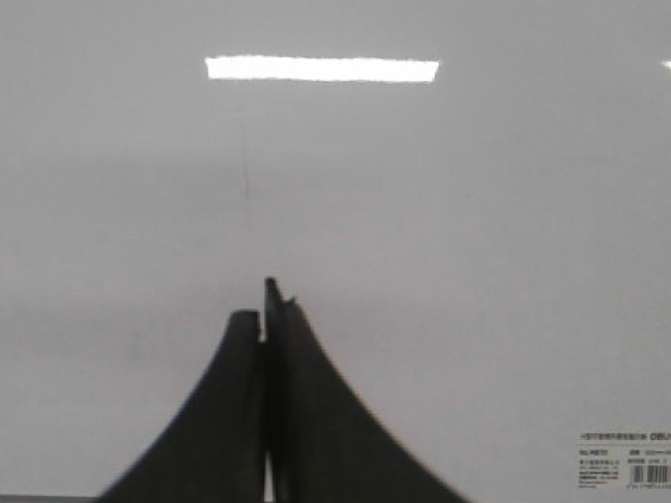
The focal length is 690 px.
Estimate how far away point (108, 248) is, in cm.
31.8
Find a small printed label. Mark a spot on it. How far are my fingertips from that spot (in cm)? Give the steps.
Where the fingertips would meet: pixel (274, 361), depth ~ 11.7 cm
Small printed label: pixel (614, 460), depth ~ 32.5 cm
Ahead = object depth - fingertip depth = 32.5 - 11.7 = 20.8 cm
Right of the fingertips ~ 16.4 cm
Down from the fingertips ~ 10.3 cm
Distance = sqrt(ahead**2 + right**2 + down**2) = sqrt(20.8**2 + 16.4**2 + 10.3**2) = 28.4 cm
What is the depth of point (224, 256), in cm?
31.7
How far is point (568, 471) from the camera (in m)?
0.326
